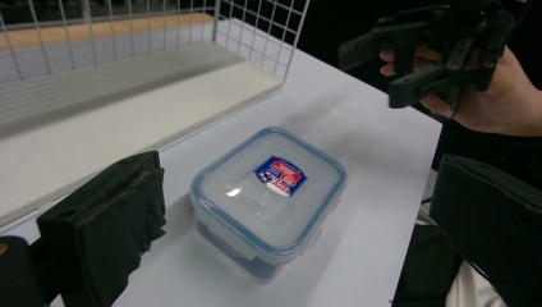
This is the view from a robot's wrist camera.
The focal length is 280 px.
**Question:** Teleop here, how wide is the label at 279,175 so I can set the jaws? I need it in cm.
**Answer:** 3.6 centimeters

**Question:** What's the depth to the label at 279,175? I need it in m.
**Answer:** 0.223 meters

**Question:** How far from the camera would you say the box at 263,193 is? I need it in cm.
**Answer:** 20.7 centimeters

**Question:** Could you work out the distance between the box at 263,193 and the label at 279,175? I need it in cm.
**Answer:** 2.4 centimeters

